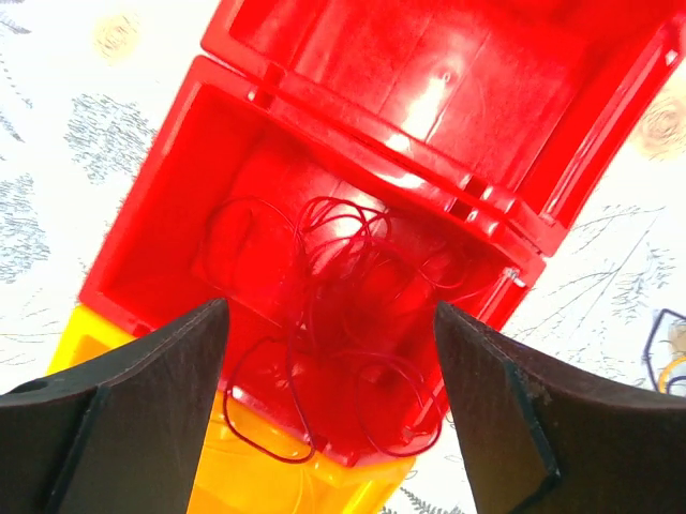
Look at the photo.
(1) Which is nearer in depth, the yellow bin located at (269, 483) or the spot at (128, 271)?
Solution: spot at (128, 271)
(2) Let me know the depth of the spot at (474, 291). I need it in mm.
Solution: 207
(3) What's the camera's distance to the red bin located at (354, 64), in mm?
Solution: 231
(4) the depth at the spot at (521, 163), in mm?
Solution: 227
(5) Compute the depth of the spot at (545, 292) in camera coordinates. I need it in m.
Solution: 0.235
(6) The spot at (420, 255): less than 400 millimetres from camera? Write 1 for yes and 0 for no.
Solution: 1
